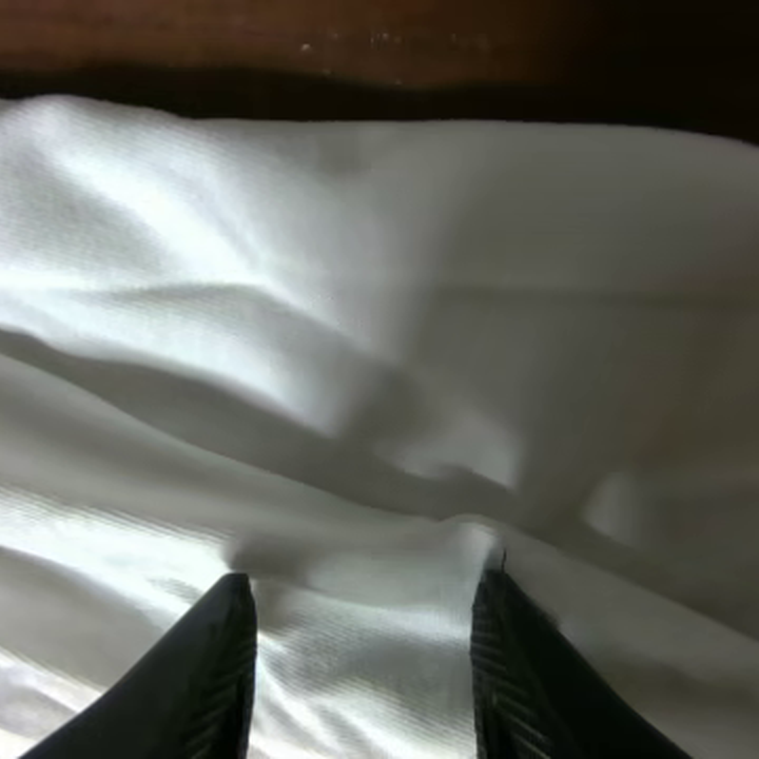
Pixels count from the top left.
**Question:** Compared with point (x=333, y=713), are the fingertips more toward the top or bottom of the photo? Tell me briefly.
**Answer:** The fingertips are nearer the top of the photo than point (x=333, y=713).

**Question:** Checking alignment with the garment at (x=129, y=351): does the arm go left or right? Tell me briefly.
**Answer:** Left, judging by the image.

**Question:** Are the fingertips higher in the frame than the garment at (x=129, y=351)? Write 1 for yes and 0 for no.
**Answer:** 0.

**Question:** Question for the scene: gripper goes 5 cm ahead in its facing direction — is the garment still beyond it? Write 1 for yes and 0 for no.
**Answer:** 0

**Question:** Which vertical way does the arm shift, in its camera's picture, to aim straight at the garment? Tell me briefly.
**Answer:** Up, in its own frame.

